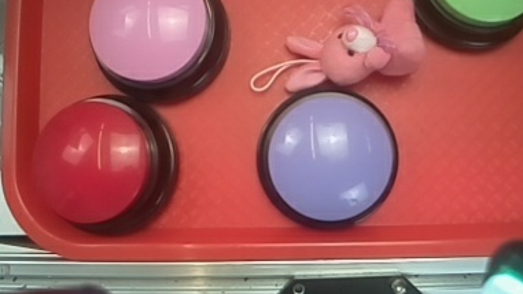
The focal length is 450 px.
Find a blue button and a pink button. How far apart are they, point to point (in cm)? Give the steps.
Blue button: pixel (327, 155), depth: about 25.7 cm
Pink button: pixel (151, 26), depth: about 26.3 cm
Offset across the image: about 12.8 cm
Depth offset = 26.3 - 25.7 = 0.6 cm
Distance = sqrt(offset across the image^2 + depth offset^2) = sqrt(12.8^2 + 0.6^2) = 12.8 cm
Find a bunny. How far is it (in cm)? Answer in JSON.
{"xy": [364, 52], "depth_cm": 26.1}
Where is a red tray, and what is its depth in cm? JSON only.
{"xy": [493, 190], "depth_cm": 29.2}
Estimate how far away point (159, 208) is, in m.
0.285
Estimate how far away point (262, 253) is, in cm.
28.3
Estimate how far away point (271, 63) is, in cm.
29.3
